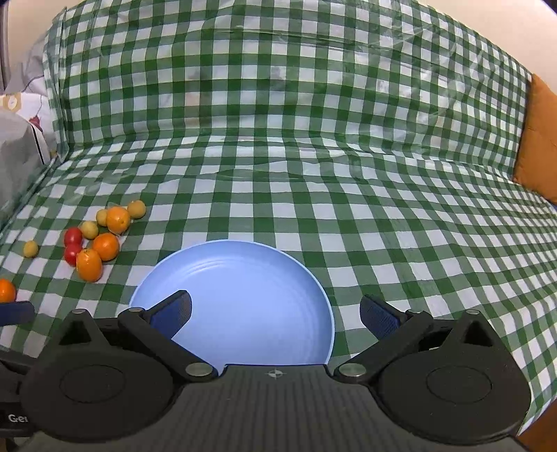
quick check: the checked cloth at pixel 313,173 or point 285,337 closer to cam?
point 285,337
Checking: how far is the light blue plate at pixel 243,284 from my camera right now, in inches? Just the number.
11.2
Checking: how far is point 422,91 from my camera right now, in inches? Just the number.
19.7
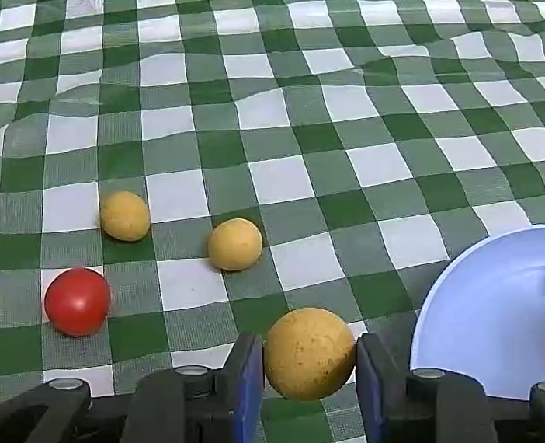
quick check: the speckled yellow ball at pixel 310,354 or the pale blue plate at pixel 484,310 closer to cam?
speckled yellow ball
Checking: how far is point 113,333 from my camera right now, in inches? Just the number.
10.5
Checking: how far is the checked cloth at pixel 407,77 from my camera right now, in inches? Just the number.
16.1
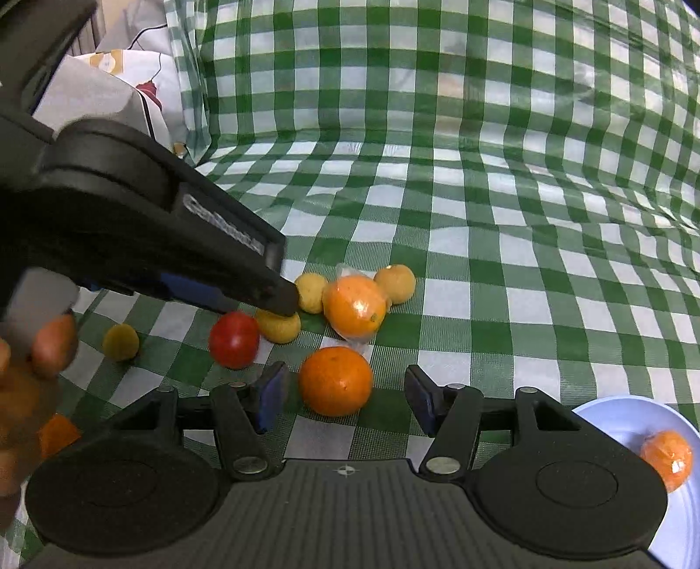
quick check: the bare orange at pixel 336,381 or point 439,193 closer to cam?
bare orange at pixel 336,381
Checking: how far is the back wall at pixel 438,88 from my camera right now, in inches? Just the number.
13.3
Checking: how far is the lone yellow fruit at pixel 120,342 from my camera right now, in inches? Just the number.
7.0
